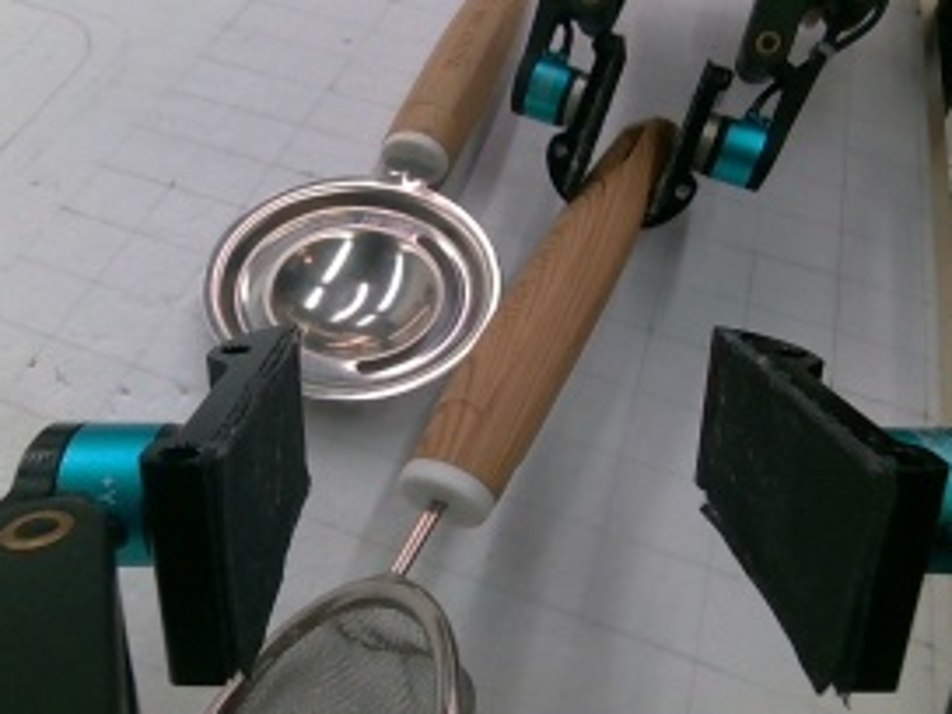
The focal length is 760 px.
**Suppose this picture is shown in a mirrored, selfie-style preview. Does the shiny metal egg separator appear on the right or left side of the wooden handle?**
right

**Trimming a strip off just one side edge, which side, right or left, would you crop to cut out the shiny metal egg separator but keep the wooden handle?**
left

